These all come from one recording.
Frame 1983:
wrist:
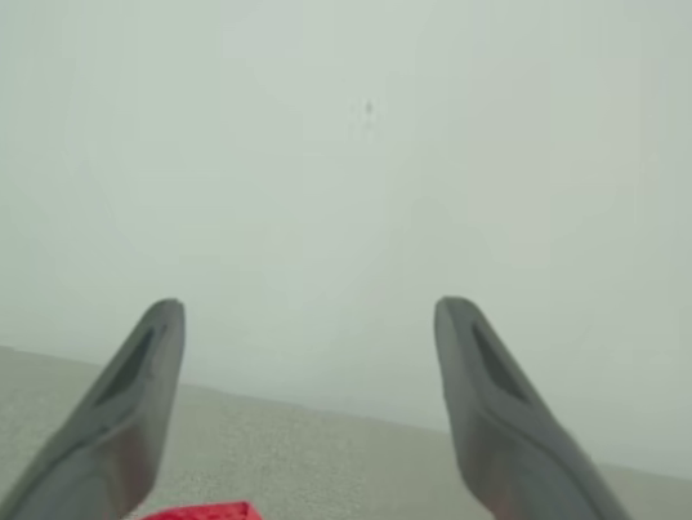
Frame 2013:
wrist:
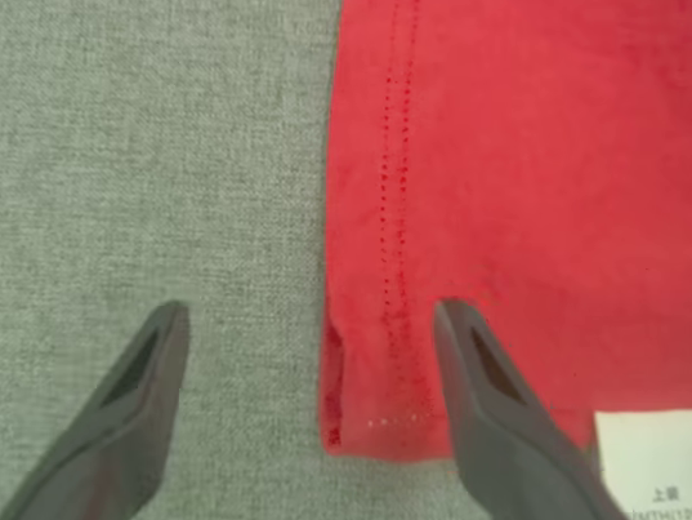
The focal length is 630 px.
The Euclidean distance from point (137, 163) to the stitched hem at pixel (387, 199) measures 5.5 cm.
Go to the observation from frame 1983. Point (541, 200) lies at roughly 67.3 cm from the camera.
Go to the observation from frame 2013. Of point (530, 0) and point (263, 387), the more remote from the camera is point (530, 0).
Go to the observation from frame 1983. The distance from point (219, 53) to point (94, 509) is 57.7 cm.
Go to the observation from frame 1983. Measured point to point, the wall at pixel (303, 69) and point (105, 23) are 19.1 cm apart.
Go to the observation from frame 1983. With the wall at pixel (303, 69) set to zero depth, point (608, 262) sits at 9.3 cm.
